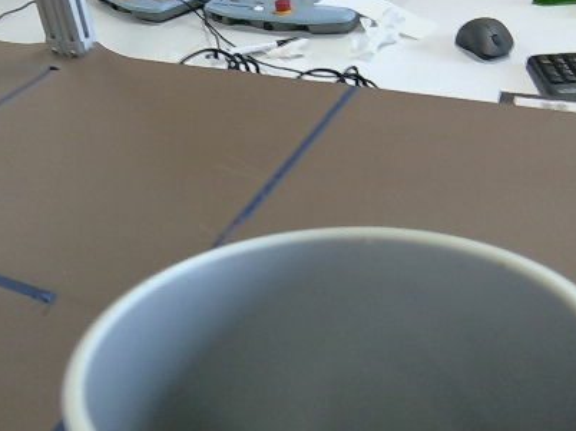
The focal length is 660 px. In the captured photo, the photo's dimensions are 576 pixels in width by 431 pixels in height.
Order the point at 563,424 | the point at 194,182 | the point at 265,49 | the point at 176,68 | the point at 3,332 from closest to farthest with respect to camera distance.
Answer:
1. the point at 563,424
2. the point at 3,332
3. the point at 194,182
4. the point at 176,68
5. the point at 265,49

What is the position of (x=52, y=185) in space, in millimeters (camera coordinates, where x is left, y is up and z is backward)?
(230, 29, -640)

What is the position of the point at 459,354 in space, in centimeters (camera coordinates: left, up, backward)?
(-3.0, -2.4, -11.8)

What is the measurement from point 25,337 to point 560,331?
17.58 inches

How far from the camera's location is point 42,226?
587 millimetres

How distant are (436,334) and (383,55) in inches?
38.09

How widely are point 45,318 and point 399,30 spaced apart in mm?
793

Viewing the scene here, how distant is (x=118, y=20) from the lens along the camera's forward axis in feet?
4.142

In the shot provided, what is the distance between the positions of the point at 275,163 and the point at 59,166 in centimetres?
22.4

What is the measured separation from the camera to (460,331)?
0.116m

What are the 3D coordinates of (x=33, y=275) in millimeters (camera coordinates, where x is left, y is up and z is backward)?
(206, -49, -532)

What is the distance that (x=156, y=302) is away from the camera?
0.363 feet

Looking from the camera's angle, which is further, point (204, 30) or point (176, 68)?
point (204, 30)

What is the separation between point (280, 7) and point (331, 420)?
108.3 centimetres

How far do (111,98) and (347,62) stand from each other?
1.322ft

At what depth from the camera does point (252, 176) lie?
0.622 metres

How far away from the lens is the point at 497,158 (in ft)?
2.014

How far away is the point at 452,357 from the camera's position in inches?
4.67

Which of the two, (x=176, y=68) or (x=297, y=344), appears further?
(x=176, y=68)

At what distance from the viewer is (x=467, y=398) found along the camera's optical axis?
0.120 metres

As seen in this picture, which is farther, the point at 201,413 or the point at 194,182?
the point at 194,182

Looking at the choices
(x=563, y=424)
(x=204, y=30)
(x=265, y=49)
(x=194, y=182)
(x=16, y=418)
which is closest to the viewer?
(x=563, y=424)

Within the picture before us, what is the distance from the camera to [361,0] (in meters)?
1.144
